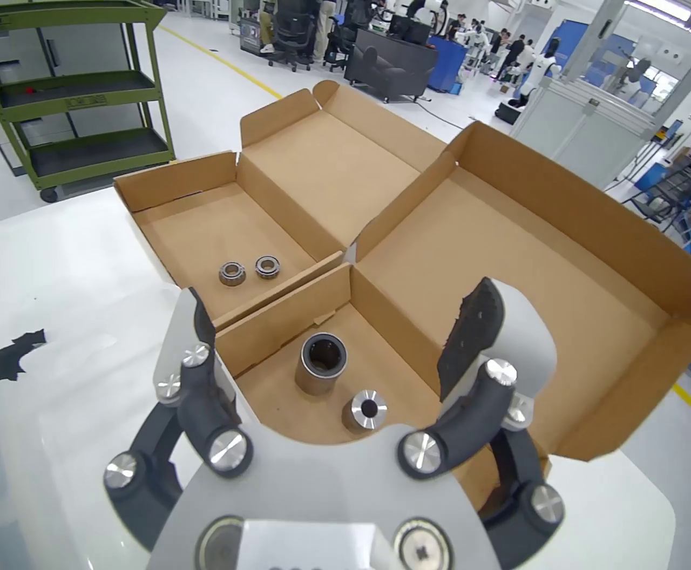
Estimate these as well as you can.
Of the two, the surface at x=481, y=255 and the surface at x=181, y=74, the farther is the surface at x=181, y=74.
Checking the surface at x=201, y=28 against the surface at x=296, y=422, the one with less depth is the surface at x=296, y=422.
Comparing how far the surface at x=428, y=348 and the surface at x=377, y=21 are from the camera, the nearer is the surface at x=428, y=348.
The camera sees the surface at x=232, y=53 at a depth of 3.07 m.
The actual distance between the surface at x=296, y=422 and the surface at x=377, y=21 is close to 4.35 m.
